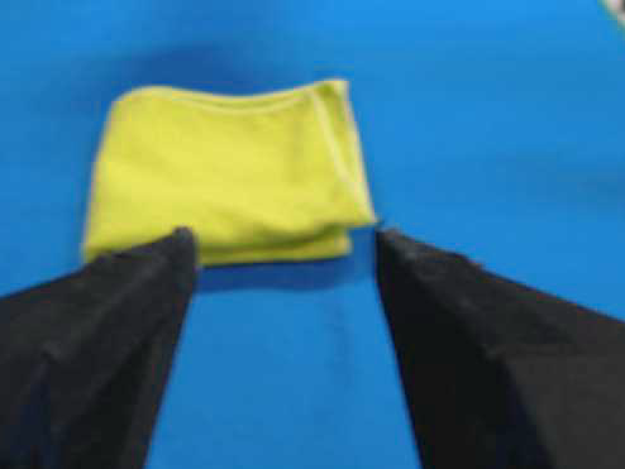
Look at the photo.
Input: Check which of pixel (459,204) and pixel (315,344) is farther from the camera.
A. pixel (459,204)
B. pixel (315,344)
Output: A
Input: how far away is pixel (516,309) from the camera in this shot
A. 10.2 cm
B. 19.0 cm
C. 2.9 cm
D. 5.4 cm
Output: A
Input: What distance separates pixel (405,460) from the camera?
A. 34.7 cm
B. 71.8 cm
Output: A
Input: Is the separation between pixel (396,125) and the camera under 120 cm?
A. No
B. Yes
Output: B
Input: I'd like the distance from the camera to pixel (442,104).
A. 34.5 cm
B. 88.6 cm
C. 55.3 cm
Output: C
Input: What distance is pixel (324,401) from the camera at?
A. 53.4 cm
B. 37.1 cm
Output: B
